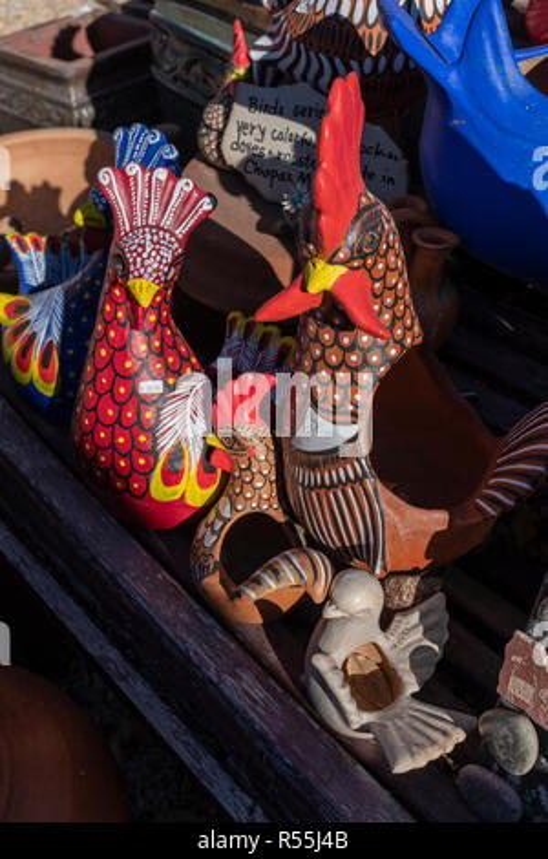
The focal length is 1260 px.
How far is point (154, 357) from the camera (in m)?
0.868
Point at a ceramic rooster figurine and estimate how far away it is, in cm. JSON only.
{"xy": [147, 362], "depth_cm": 86.7}
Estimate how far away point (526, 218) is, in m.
0.884
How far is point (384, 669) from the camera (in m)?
0.812
